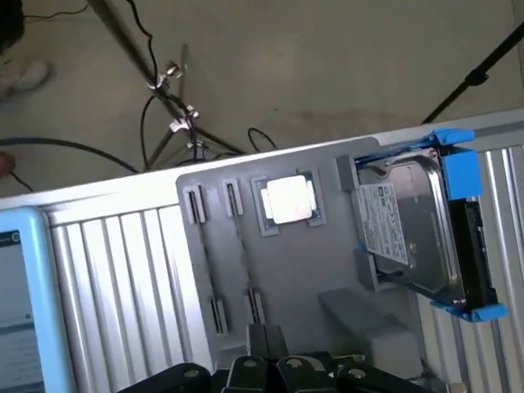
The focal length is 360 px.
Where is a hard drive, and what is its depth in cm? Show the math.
Location: (414, 230)
Endpoints: (406, 151), (435, 300)
Size in pixels = √((435 - 406)² + (300 - 151)²) = 152 px
True size ≈ 10.1 cm
Distance = focal length × true size / size in pixels = 360 × 10.1 / 152 = 23.9 cm
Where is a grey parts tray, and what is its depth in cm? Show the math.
Location: (294, 262)
Endpoints: (194, 274), (357, 243)
Size in pixels = √((357 - 194)² + (274 - 243)²) = 166 px
True size ≈ 16.5 cm
Distance = focal length × true size / size in pixels = 360 × 16.5 / 166 = 35.8 cm
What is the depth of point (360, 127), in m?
1.218
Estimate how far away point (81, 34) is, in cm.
121.7
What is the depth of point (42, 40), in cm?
121.6
